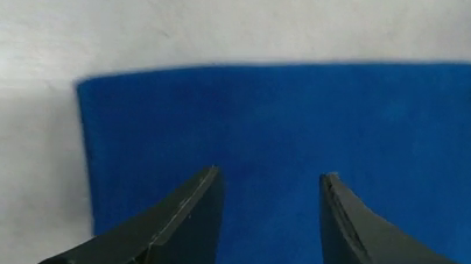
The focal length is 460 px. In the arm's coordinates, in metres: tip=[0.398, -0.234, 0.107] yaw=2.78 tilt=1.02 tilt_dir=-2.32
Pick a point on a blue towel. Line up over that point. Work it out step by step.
Blue towel: at (420, 137)
Where the gripper would land: (182, 166)
Error right in the picture: about 0.163 m
Error up in the picture: about 0.016 m
Picture right, in the arm's axes = (cos(yaw), sin(yaw)) = (cos(2.78), sin(2.78)) = (-0.935, 0.354)
Picture up, in the arm's axes = (-sin(yaw), cos(yaw)) = (-0.354, -0.935)
Move = error right * picture right + error up * picture up = 0.163 * (-0.935, 0.354) + 0.016 * (-0.354, -0.935) = (-0.158, 0.043) m
Target = tip + move = (0.398, -0.234) + (-0.158, 0.043) = (0.240, -0.191) m
Distance to move = sqrt((-0.158)^2 + 0.043^2) = 0.164 m
Lined up already (within 0.02 m)? 0.164 >= 0.02, so no
